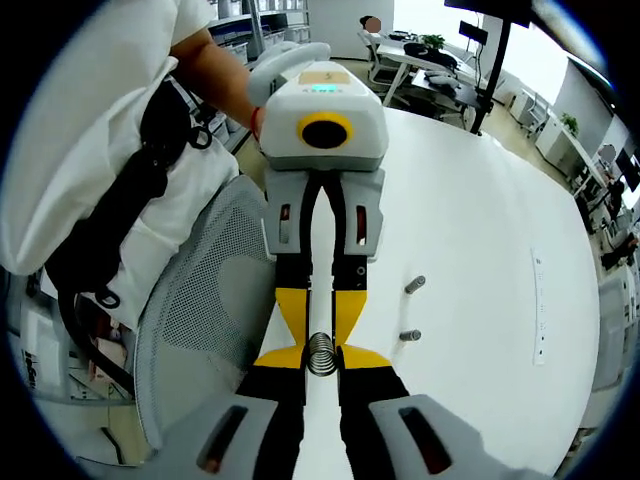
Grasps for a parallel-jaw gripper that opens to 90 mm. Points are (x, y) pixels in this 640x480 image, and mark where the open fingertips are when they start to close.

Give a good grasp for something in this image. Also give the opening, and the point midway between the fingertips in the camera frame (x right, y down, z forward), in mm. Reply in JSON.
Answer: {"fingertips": [[407, 276], [421, 294]], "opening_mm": 37, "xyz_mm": [141, 59, 303]}

